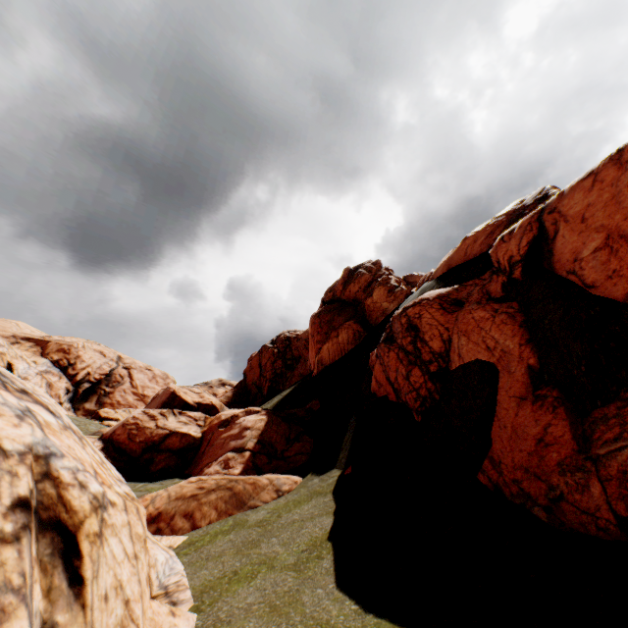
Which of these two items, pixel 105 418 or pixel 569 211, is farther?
pixel 105 418

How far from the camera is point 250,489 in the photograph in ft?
41.6

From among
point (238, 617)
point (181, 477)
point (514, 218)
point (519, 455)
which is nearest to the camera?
point (238, 617)

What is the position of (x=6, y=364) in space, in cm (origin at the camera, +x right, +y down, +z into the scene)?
(-4115, 676, 4200)

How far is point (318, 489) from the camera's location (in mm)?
12680

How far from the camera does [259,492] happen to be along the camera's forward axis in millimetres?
12695

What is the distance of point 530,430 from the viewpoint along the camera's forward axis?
7844 mm

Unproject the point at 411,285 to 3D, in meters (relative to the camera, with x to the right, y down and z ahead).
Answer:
(21.77, -6.45, 70.00)

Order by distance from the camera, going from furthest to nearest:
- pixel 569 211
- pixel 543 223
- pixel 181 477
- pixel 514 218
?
1. pixel 181 477
2. pixel 514 218
3. pixel 543 223
4. pixel 569 211

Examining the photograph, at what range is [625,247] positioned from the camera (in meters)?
7.39

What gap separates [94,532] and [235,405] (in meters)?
44.3

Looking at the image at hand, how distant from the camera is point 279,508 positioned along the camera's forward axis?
11.5 metres

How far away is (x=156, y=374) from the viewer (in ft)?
236

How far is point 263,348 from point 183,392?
25640mm

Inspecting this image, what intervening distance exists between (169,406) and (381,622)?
75.6ft

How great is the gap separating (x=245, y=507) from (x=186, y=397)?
1621 centimetres

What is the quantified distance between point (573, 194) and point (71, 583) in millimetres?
13397

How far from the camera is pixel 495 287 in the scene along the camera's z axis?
11281mm

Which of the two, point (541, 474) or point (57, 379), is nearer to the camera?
point (541, 474)

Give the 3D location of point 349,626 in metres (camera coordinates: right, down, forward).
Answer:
(0.66, 5.72, 5.75)

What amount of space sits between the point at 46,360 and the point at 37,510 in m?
64.4

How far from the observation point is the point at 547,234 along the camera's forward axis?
9883mm

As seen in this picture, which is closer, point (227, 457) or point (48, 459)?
point (48, 459)
